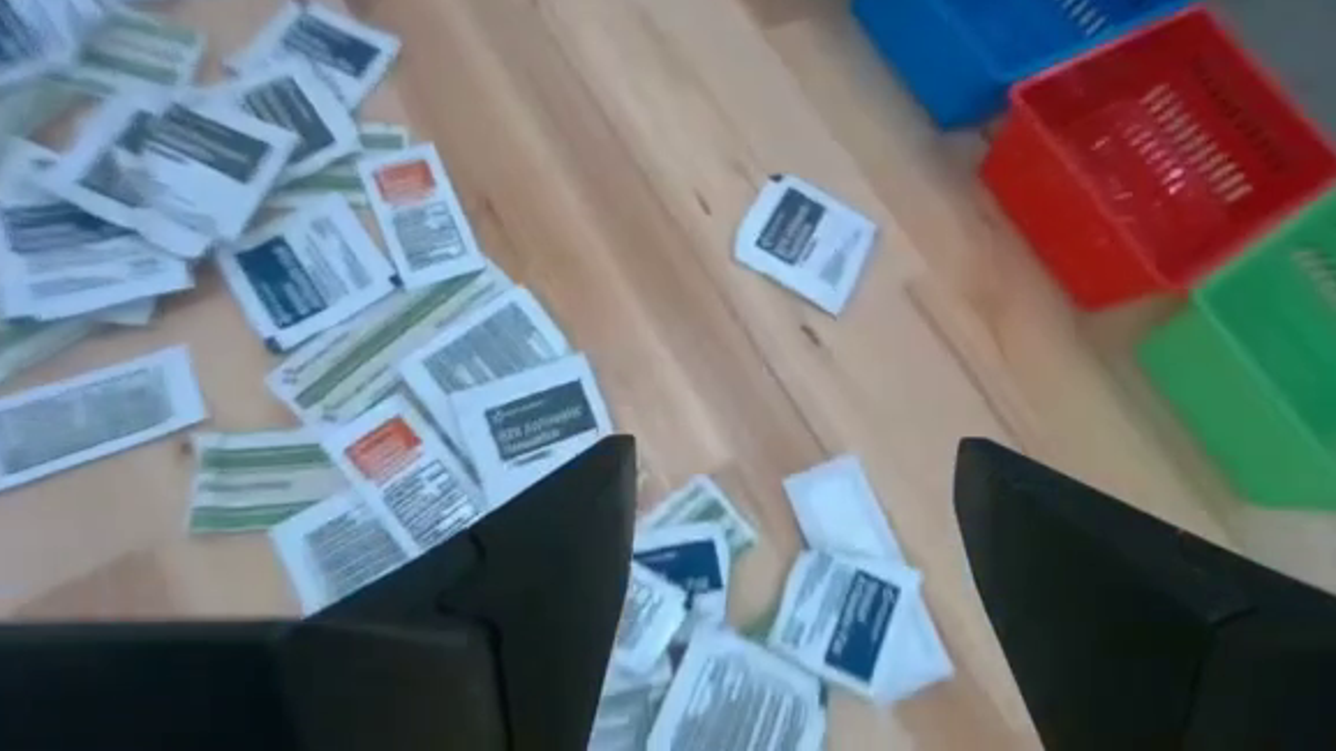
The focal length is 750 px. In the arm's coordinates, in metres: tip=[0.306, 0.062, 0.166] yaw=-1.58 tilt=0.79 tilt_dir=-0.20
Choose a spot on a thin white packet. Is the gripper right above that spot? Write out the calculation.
Thin white packet: pixel (805, 239)
Where the gripper would land: (665, 580)
Error right in the image ≈ 0.059 m
Error up in the image ≈ 0.149 m
Image right, in the arm's axes = (cos(yaw), sin(yaw)) = (cos(-1.58), sin(-1.58)) = (-0.009, -1.000)
Image up, in the arm's axes = (-sin(yaw), cos(yaw)) = (1.000, -0.009)
Move = error right × image right + error up × image up = 0.059 × (-0.009, -1.000) + 0.149 × (1.000, -0.009) = (0.148, -0.060) m
New position = tip + move = (0.306, 0.062) + (0.148, -0.060) = (0.454, 0.002) m
Length of the move = √(0.148² + (-0.060)²) = 0.160 m
Lined up (within 0.02 m)? 0.160 ≥ 0.02, so no
